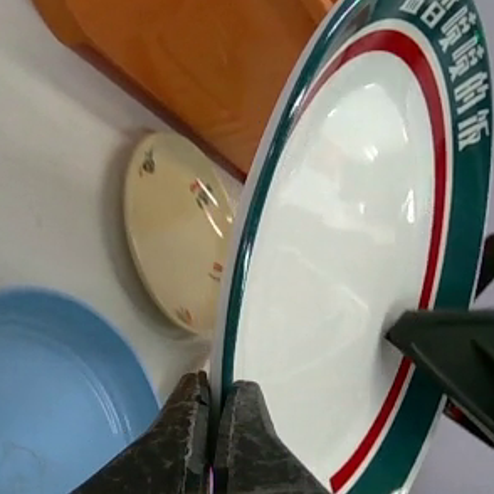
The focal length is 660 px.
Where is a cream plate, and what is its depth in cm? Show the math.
Location: (177, 204)
Opposite edges: (178, 136), (178, 325)
Size in the image = 325 − 136 = 189 px
Actual size ≈ 14.5 cm
Distance from the camera = focal length × actual size ÷ size in the image = 660 × 14.5 ÷ 189 = 50.6 cm
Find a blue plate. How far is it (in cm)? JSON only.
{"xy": [22, 392], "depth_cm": 33.8}
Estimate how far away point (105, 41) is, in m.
0.41
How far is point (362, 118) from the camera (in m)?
0.21
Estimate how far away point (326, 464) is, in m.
0.24
